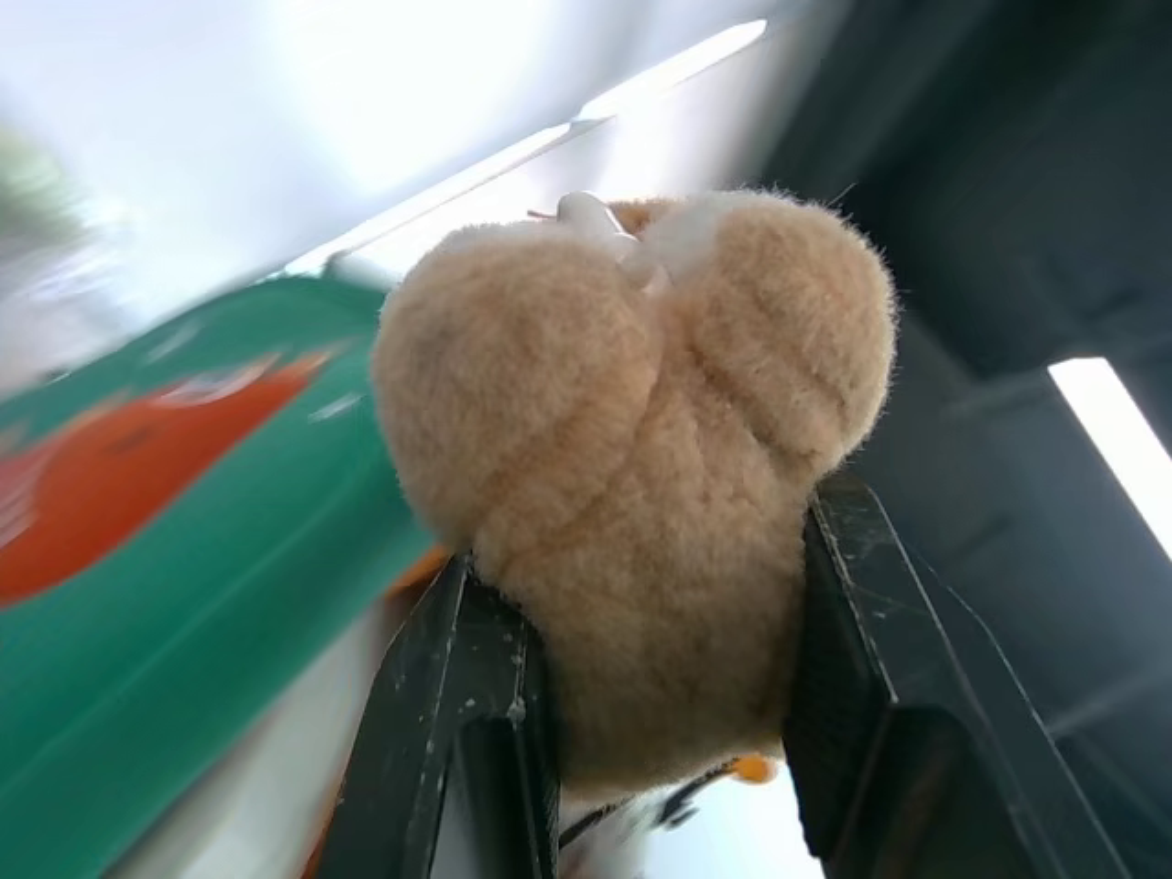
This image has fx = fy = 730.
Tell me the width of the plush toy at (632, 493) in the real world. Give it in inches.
~1.9 inches
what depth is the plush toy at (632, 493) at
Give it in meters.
~0.068 meters
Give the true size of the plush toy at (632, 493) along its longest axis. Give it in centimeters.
~7.6 centimeters
